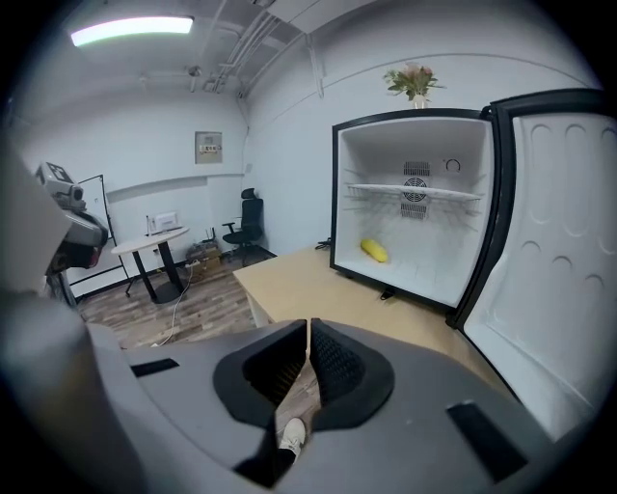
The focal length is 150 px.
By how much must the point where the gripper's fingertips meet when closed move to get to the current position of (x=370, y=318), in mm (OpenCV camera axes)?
(152, 119, 208)

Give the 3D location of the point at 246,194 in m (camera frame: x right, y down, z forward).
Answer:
(-1.104, -0.916, 2.328)

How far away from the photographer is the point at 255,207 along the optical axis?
2329mm

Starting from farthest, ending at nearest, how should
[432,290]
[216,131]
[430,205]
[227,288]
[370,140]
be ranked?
[216,131], [227,288], [430,205], [370,140], [432,290]

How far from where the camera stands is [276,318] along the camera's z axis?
0.324m

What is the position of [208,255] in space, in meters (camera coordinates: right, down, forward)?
(-1.669, 0.130, 2.120)

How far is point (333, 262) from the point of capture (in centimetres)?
49.0

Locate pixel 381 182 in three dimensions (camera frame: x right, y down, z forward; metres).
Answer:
(0.264, -0.239, 0.485)

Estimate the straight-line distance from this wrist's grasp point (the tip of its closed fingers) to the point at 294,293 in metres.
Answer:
0.322

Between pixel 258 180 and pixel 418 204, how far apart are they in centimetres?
233.1

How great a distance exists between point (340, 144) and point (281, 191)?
1602 millimetres

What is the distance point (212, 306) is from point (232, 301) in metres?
0.224

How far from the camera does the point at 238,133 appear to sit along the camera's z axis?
2.095 metres

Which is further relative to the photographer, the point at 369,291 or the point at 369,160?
the point at 369,160

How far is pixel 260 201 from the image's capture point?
2.316 metres

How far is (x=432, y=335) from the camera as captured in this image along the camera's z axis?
24.1 centimetres

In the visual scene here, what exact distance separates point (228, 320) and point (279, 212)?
57.76 inches

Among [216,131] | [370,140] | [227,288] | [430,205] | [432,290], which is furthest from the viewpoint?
[216,131]

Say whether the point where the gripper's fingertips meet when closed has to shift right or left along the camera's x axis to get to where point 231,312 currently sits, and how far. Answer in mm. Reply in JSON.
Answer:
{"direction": "left", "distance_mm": 761}

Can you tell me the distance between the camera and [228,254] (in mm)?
2530

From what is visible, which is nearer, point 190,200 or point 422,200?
point 422,200

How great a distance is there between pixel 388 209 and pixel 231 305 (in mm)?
1588

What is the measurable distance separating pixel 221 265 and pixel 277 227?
1147 mm

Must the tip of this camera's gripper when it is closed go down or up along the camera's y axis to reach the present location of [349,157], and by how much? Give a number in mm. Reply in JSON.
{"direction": "up", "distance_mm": 323}

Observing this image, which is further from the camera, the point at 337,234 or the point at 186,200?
the point at 186,200

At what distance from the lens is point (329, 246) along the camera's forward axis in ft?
2.505

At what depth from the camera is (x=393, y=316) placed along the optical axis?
312 mm
